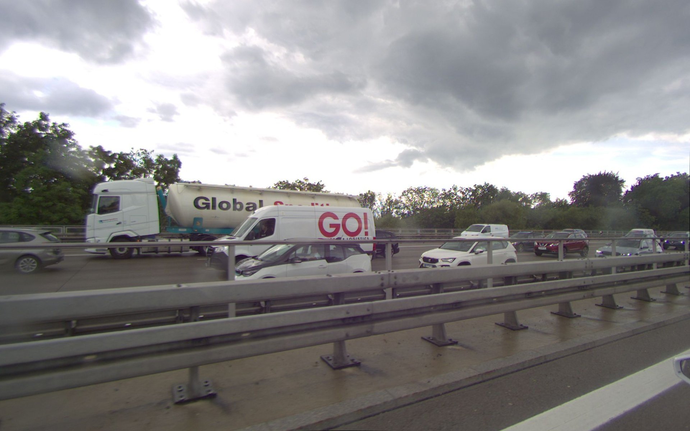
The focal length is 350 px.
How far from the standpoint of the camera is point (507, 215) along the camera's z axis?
73157 mm

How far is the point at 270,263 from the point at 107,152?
127 ft

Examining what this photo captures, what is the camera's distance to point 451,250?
12751mm

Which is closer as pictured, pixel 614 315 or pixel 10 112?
pixel 614 315

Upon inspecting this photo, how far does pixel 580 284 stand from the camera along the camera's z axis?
5.27m

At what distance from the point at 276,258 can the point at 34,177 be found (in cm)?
3193

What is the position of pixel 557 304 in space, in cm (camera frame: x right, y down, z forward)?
(322, 128, 544)

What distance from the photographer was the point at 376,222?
51.1 feet

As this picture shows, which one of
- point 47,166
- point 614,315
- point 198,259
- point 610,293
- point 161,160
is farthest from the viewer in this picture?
point 161,160

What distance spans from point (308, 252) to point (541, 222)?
79.7 meters

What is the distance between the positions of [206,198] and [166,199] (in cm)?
216

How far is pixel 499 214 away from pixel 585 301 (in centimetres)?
7198

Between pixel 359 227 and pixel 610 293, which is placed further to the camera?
pixel 359 227

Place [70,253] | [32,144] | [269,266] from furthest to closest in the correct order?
[32,144] → [70,253] → [269,266]

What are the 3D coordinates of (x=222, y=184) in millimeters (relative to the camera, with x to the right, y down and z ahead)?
(-6987, -1790, 19850)

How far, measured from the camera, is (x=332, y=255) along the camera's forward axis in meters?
10.3

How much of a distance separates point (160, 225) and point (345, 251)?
40.9 ft

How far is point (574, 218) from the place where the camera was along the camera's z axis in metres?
74.3

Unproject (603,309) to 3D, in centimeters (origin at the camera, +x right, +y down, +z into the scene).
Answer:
(413, 142, 572)

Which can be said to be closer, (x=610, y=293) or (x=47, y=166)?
(x=610, y=293)

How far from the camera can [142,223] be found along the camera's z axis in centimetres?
1759

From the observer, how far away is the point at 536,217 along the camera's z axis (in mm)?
79825

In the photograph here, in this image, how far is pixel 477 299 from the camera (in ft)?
13.8
